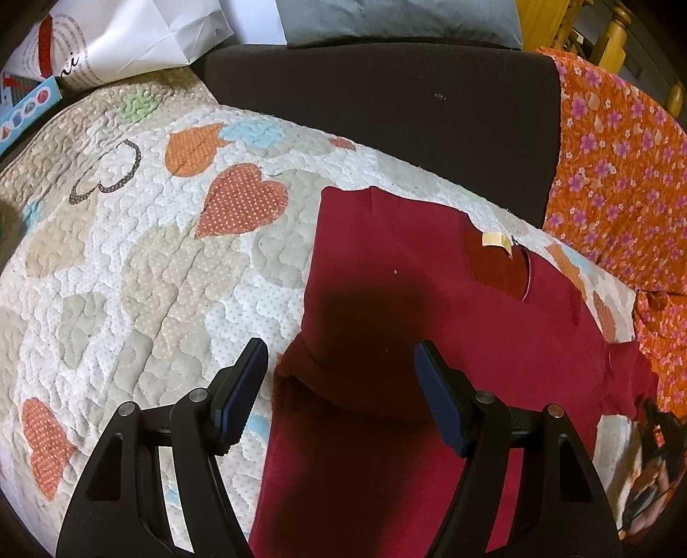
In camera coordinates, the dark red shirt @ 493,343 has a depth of 202mm.
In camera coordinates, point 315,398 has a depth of 161mm.
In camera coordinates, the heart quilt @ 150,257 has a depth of 184mm.
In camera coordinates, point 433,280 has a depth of 218mm.
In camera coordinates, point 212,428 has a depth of 63mm.
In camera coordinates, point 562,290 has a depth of 248mm.
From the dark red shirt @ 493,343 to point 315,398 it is 159mm.
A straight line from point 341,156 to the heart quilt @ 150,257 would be 238mm long.
